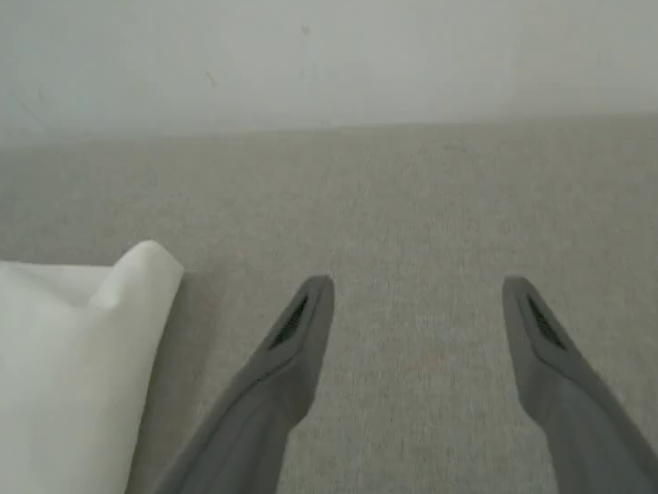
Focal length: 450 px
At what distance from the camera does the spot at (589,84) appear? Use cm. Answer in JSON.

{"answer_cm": 44.7}

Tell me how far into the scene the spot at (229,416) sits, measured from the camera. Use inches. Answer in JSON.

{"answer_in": 3.0}

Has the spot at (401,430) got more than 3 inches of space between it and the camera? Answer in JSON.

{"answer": true}

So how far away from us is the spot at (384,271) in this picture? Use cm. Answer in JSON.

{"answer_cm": 27.7}

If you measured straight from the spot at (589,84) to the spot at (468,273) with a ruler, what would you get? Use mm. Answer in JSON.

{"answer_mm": 340}

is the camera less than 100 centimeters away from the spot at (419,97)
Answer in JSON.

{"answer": true}

